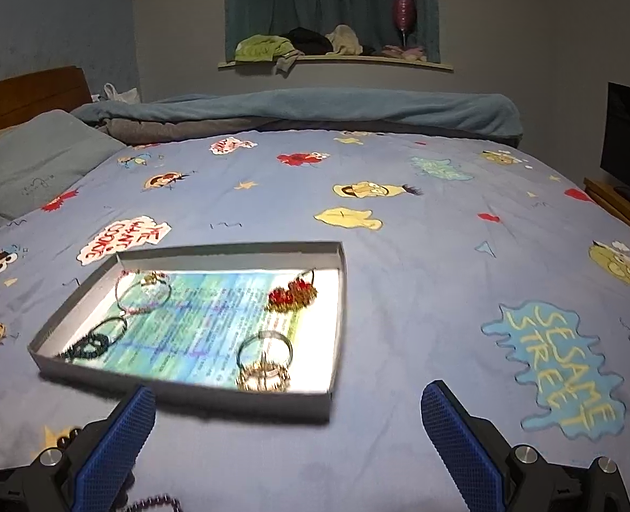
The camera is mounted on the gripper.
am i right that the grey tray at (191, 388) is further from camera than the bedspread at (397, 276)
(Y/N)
N.

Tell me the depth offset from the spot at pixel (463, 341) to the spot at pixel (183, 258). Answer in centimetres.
11.5cm.

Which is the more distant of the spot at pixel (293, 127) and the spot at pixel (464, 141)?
The spot at pixel (293, 127).

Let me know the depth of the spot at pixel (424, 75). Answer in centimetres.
199.6cm.

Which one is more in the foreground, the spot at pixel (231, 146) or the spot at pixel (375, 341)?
The spot at pixel (375, 341).

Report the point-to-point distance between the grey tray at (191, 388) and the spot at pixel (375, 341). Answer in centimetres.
15.1cm.

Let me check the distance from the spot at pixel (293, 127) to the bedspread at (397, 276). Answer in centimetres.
96.7cm.

